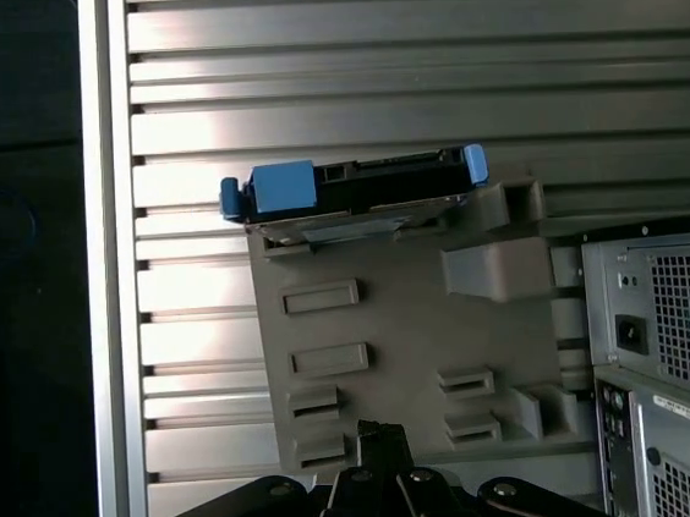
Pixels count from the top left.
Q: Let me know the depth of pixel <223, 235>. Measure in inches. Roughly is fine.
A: Its depth is about 14 in.
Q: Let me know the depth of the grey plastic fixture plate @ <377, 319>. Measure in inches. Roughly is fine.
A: Its depth is about 14 in.
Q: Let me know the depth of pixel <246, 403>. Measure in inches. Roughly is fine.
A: Its depth is about 14 in.
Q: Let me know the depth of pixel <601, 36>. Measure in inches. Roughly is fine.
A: Its depth is about 15 in.
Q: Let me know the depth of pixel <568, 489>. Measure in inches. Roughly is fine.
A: Its depth is about 14 in.
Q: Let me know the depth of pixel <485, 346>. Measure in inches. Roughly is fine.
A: Its depth is about 14 in.
